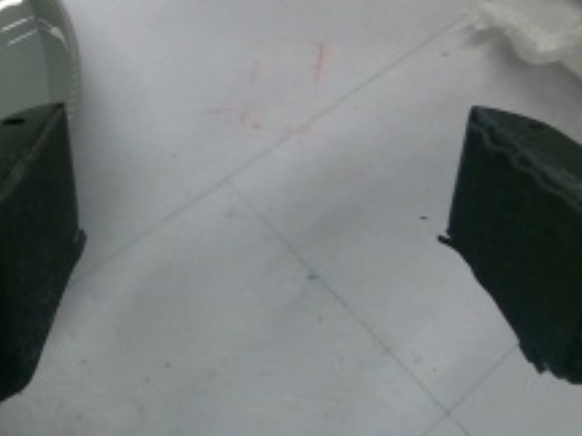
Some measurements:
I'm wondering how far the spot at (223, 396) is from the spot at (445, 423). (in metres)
Approx. 0.057 metres
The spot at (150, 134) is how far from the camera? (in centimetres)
Approx. 19.7 centimetres
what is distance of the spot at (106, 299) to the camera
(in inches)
Approx. 6.6 inches
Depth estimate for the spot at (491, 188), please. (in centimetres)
Approx. 10.2 centimetres
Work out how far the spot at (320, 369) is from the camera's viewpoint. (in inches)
Approx. 6.3 inches
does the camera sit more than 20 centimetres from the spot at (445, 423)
Nope
